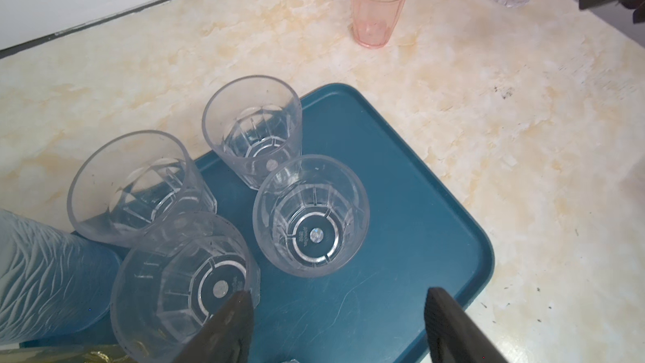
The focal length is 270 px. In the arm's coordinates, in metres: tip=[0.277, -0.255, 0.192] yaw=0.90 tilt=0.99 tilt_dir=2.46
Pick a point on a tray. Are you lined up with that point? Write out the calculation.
Tray: pixel (344, 322)
Where the gripper would land if it went straight down: (328, 314)
Offset right in the image ≈ 0.014 m
Offset up in the image ≈ -0.006 m
Image right, in the arm's axes = (cos(yaw), sin(yaw)) = (cos(0.90), sin(0.90)) = (0.622, 0.783)
Image up, in the arm's axes = (-sin(yaw), cos(yaw)) = (-0.783, 0.622)
Move = offset right × image right + offset up × image up = 0.014 × (0.622, 0.783) + (-0.006) × (-0.783, 0.622) = (0.013, 0.007) m
Goal = tip + move = (0.277, -0.255) + (0.013, 0.007) = (0.290, -0.248) m
Distance to move = √(0.013² + 0.007²) = 0.015 m
Lined up (within 0.02 m)? 0.015 < 0.02, so yes
